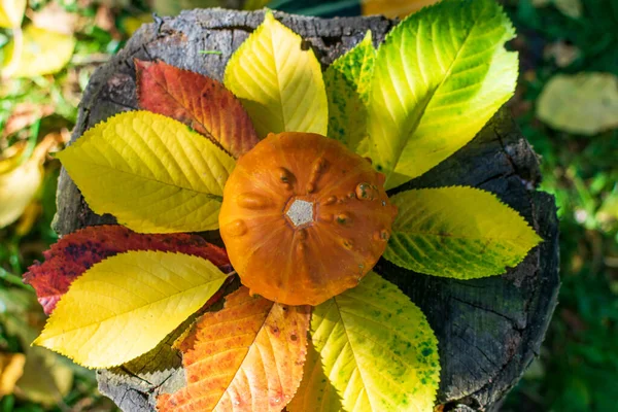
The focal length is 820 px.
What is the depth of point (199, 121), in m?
0.465
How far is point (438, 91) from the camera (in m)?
0.461
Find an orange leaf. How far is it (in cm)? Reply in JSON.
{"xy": [196, 104], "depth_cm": 46.5}
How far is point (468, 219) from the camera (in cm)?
45.2
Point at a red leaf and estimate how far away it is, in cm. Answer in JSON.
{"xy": [102, 248], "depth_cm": 46.8}
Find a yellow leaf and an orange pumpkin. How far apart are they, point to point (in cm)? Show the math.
Yellow leaf: pixel (129, 306), depth ≈ 44.0 cm
Orange pumpkin: pixel (304, 218), depth ≈ 40.2 cm
Difference across the image ≈ 10.6 cm
Depth difference = 44.0 - 40.2 = 3.8 cm
Total distance = √(difference across the image² + depth difference²) = √(10.6² + 3.8²) = 11.3 cm
